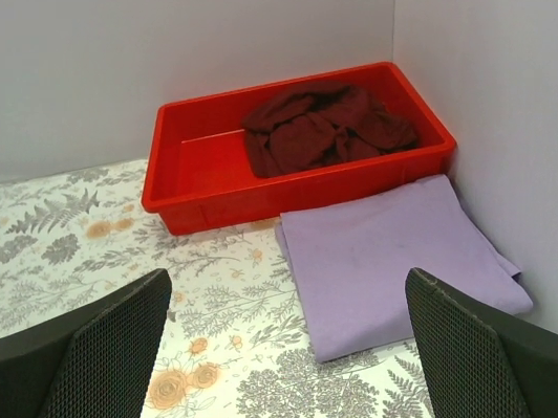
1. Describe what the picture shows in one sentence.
A red open bin with a crumpled dark red cloth in it sits on a white surface with a plant pattern, next to a folded light purple cloth, with two dark gripper fingers at the bottom edge.
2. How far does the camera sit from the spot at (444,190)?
0.558 metres.
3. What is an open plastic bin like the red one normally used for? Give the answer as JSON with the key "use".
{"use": "holding or storing items"}
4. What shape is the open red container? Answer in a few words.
Rectangular, with an open top
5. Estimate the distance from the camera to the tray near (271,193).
0.571 metres.
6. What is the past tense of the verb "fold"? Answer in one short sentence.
The past tense of "fold" is "folded".
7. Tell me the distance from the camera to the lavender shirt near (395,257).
0.497 metres.
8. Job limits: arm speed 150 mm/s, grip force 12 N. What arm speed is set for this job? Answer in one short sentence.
The arm speed is set to 150 mm/s.
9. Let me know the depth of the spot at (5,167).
0.803 metres.
